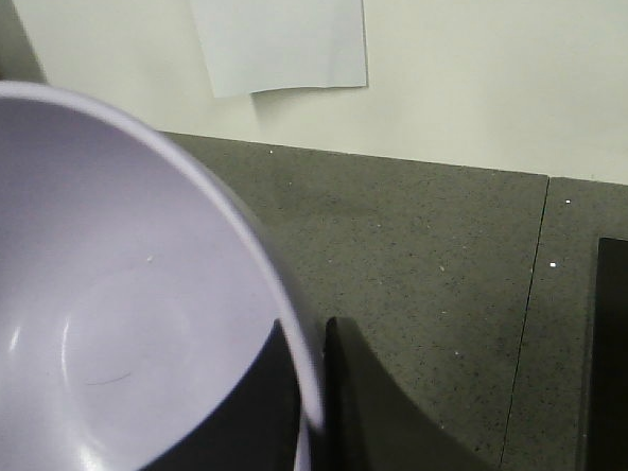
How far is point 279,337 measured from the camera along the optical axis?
0.103 metres

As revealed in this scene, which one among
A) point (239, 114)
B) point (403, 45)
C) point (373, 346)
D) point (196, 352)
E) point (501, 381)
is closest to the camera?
point (196, 352)

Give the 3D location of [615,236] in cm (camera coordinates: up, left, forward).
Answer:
(0.0, -33.3, 58.5)

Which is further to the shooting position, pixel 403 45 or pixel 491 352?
pixel 403 45

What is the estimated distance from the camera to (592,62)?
0.565 metres

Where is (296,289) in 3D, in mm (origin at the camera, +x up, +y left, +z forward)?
(-11, 3, 103)

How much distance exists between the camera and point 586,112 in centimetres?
60.4

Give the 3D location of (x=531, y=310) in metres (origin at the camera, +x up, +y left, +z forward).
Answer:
(-0.075, -0.218, 0.530)

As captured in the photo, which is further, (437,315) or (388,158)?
(388,158)

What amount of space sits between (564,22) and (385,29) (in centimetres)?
19.6

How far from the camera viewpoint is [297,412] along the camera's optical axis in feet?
0.272

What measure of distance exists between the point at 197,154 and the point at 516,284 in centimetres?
52.5

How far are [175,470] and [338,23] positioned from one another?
0.641m

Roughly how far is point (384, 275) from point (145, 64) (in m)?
0.522

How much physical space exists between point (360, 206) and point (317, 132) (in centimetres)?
15.8

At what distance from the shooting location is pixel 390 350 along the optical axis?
20.52 inches

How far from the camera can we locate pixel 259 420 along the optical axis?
0.076 metres

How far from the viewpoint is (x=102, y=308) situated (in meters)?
0.161

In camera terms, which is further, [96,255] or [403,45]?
[403,45]

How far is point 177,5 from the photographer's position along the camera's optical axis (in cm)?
73.0

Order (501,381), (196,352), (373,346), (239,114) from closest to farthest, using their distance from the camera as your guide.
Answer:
(196,352)
(501,381)
(373,346)
(239,114)

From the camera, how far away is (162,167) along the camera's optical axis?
13.2cm

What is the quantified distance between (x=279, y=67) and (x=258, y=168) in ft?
0.528
